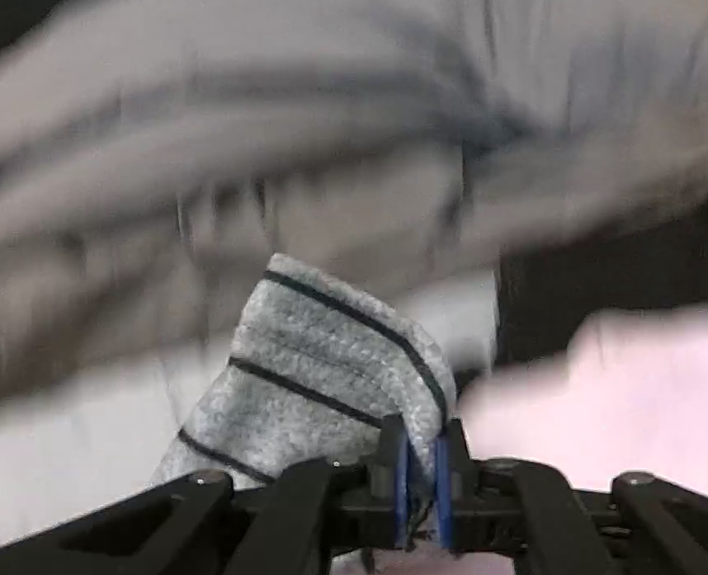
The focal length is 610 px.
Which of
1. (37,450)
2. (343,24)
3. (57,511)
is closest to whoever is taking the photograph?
(57,511)

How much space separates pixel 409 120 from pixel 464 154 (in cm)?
6.0

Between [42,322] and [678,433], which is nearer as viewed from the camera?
[678,433]

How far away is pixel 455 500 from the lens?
9.2cm

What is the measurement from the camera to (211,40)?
1.487ft

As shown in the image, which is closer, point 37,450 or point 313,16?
point 37,450

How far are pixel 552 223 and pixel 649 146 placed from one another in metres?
0.127

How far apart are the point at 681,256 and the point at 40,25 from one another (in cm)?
228.3

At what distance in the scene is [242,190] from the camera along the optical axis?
440 mm

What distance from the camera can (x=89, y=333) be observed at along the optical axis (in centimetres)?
41.7

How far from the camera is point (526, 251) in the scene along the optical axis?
42.8cm

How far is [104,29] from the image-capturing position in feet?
1.585

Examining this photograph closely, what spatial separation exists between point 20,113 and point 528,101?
0.430 m

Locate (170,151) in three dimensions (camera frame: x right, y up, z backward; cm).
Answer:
(-13.3, 9.6, -42.3)

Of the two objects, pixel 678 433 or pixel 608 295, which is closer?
pixel 678 433

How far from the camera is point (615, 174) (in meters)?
0.486

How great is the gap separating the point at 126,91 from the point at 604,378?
387 millimetres

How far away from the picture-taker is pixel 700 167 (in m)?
0.455

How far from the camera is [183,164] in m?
0.422

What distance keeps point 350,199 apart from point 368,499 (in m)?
0.384

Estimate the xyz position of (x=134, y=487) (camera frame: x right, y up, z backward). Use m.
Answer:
(-0.137, -0.121, -0.348)

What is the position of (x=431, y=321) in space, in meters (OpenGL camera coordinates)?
(0.054, -0.023, -0.425)

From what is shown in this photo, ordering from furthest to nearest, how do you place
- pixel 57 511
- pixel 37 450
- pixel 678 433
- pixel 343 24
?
1. pixel 343 24
2. pixel 37 450
3. pixel 57 511
4. pixel 678 433
